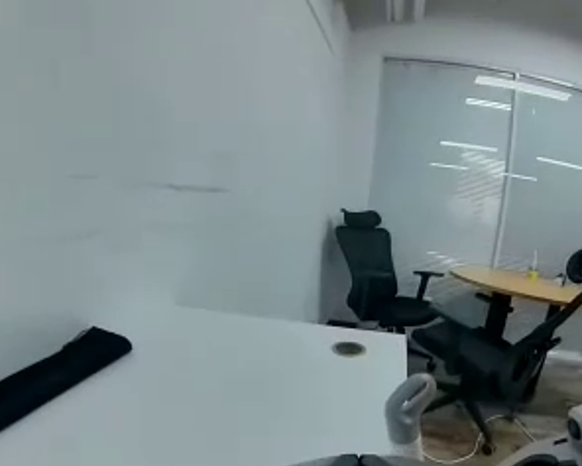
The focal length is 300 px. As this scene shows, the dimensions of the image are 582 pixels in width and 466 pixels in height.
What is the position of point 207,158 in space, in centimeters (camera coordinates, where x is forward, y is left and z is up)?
(92.0, 24.9, 22.5)

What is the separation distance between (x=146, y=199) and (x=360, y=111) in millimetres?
2162

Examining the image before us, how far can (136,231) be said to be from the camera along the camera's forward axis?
68.0 centimetres

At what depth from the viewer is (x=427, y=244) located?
7.569 feet

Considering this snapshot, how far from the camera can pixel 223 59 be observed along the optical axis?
0.936 meters

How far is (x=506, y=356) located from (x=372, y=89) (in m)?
2.259

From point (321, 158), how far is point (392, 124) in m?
0.812

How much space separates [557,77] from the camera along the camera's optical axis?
1.862m

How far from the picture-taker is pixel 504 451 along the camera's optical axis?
0.944 m

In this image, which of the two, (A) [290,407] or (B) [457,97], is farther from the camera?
(B) [457,97]

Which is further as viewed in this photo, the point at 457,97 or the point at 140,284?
the point at 457,97

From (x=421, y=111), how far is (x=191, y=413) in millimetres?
2608

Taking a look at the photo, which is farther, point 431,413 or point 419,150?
point 419,150

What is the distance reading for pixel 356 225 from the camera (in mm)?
2298

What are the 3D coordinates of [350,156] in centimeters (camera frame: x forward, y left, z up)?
(247.7, -47.6, 64.8)

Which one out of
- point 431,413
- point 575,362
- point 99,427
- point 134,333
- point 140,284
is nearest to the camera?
point 99,427

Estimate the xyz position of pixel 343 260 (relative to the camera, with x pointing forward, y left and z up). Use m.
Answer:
(2.499, -0.436, -0.226)

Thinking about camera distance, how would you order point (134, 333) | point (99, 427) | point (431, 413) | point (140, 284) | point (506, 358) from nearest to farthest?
point (99, 427), point (134, 333), point (140, 284), point (506, 358), point (431, 413)

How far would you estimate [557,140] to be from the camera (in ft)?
6.198

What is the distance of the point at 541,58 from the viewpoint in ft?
6.250

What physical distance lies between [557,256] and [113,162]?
113.08 inches

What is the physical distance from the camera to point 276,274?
57.57 inches

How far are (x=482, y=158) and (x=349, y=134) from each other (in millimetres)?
1112
